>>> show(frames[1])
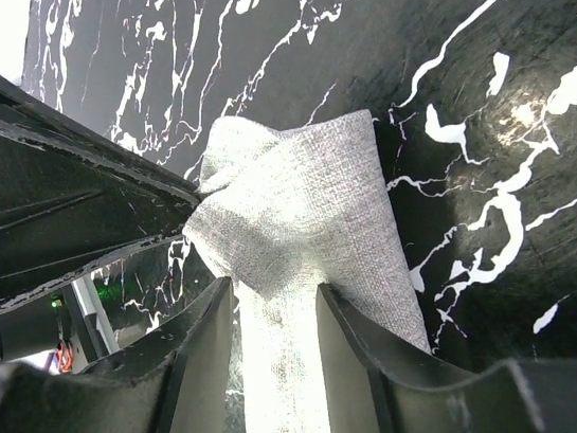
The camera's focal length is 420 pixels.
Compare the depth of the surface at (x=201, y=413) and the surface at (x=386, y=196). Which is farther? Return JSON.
{"answer": "surface at (x=386, y=196)"}
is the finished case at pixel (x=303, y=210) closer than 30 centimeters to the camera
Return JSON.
{"answer": true}
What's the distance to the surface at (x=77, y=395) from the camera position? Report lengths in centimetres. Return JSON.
{"answer_cm": 4.1}
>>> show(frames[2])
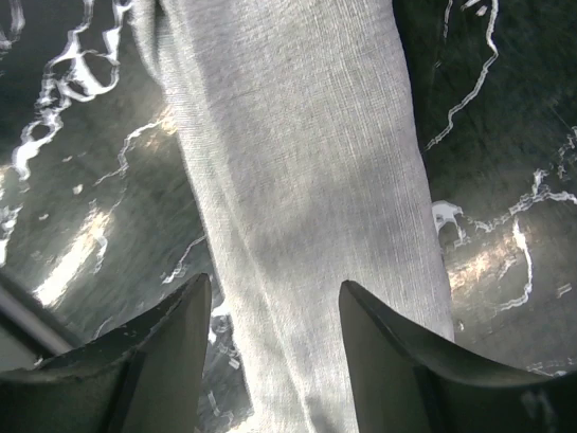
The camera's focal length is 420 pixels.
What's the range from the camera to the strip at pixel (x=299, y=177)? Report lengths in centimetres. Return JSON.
{"answer_cm": 15.4}
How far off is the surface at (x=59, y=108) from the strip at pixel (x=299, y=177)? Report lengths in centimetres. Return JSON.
{"answer_cm": 11.9}
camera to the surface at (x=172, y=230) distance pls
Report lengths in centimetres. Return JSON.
{"answer_cm": 19.9}
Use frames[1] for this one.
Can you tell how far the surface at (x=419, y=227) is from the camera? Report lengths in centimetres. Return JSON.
{"answer_cm": 13.9}
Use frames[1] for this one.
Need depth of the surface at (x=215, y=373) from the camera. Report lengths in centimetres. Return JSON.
{"answer_cm": 10.8}
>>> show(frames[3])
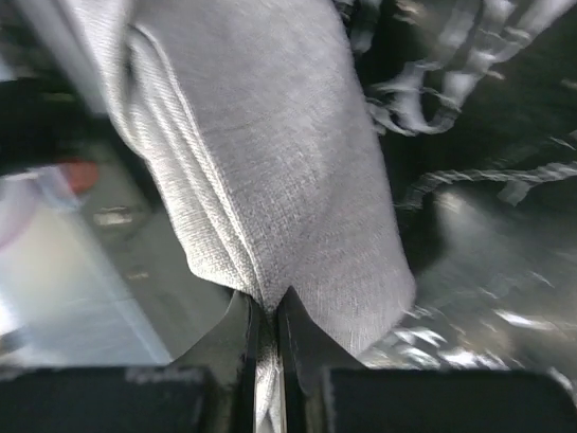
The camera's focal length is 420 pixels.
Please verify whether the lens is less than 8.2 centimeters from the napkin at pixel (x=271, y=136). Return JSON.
{"answer": false}
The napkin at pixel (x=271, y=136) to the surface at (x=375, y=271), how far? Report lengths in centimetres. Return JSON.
{"answer_cm": 7.2}
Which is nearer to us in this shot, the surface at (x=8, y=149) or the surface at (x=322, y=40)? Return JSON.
{"answer": "surface at (x=322, y=40)"}
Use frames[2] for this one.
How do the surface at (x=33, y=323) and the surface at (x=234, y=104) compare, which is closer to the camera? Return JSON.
{"answer": "surface at (x=234, y=104)"}
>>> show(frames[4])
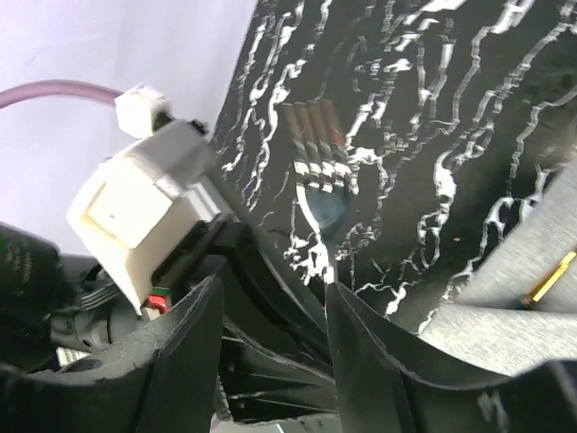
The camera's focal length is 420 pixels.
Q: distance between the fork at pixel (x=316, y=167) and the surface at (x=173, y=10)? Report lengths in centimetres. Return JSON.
{"answer_cm": 27.0}
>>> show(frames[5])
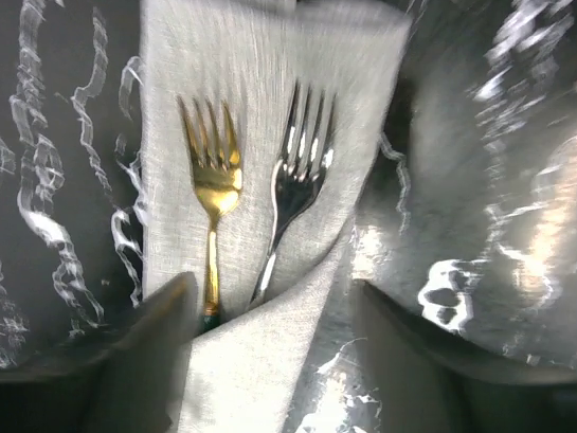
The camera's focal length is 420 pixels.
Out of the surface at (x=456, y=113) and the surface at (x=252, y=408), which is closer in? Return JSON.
{"answer": "surface at (x=456, y=113)"}
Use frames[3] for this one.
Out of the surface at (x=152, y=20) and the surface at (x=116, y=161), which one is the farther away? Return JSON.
{"answer": "surface at (x=116, y=161)"}
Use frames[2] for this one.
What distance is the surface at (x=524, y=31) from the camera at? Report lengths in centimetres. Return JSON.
{"answer_cm": 14.2}
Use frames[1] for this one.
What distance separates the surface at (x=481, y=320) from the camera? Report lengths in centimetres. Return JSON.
{"answer_cm": 12.7}
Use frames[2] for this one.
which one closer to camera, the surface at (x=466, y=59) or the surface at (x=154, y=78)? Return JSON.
{"answer": "surface at (x=466, y=59)"}
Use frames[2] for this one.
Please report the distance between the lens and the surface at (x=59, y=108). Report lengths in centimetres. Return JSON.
{"answer_cm": 18.8}
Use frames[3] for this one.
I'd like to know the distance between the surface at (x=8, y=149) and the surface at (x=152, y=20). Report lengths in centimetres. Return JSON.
{"answer_cm": 19.0}
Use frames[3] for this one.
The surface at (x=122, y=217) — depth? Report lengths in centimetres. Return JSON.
{"answer_cm": 32.3}
